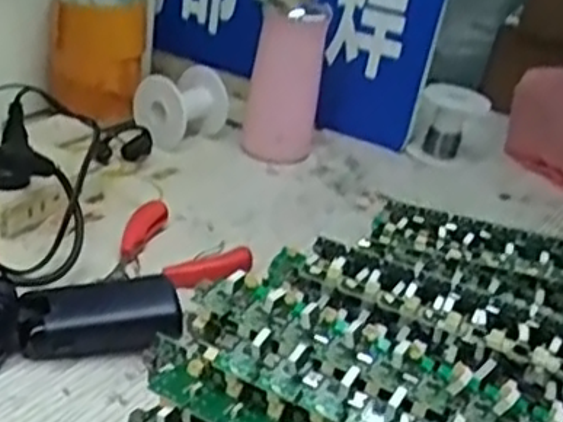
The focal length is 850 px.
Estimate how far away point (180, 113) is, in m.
0.763
